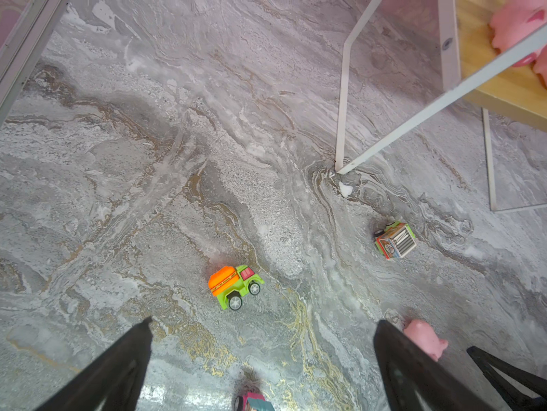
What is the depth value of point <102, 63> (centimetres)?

25.1cm.

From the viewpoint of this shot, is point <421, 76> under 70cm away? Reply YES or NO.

YES.

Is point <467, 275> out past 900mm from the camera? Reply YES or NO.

NO.

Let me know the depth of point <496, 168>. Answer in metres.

0.413m.

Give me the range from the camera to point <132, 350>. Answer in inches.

3.2in.

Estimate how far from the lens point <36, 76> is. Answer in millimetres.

228mm.

